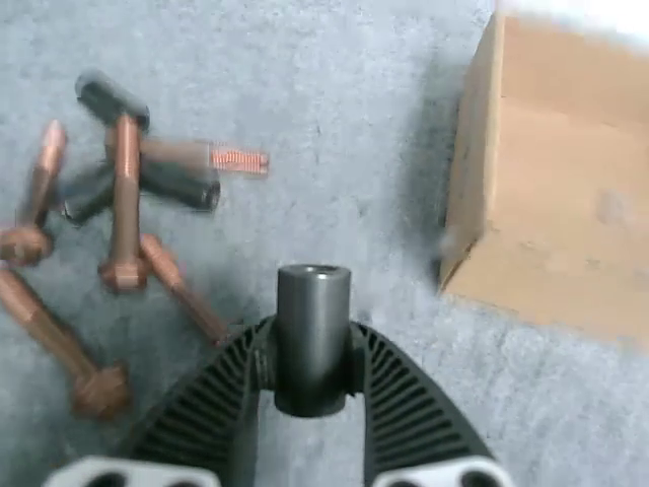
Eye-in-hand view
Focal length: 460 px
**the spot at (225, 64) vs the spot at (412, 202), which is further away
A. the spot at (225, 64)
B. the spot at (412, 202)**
A.

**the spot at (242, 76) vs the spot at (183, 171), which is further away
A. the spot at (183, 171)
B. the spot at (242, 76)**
B.

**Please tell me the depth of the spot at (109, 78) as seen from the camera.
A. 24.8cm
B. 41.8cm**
A.

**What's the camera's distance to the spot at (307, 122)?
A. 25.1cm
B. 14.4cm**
A.

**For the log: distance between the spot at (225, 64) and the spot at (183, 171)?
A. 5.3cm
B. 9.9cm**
B.

